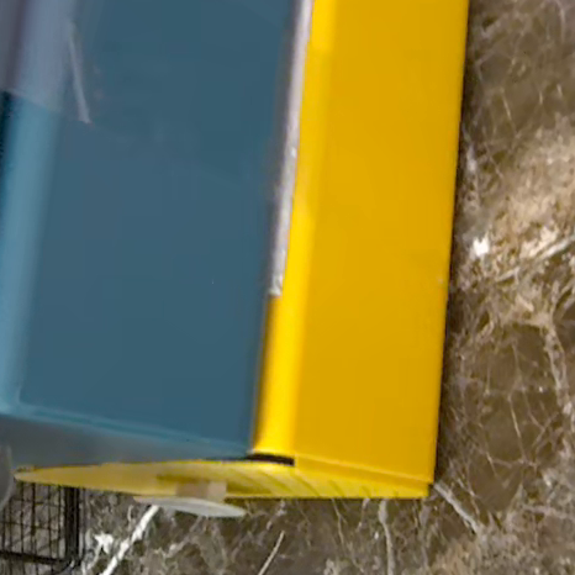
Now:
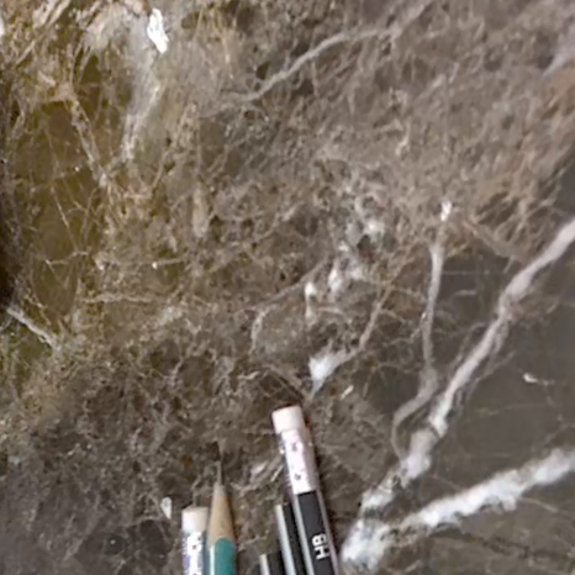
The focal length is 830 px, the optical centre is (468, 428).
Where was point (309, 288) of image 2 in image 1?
out of view
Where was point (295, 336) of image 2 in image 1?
out of view
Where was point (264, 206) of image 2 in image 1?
out of view
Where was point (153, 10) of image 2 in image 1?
out of view
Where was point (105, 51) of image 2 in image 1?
out of view
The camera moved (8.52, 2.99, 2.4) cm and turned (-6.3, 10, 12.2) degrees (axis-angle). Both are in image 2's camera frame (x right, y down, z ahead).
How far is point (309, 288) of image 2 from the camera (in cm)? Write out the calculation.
Same point in image 1: out of view, so can't triangulate
Estimated depth ≈ 20.0 cm
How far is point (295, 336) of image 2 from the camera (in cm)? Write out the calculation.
Same point in image 1: out of view, so can't triangulate
Estimated depth ≈ 20.2 cm
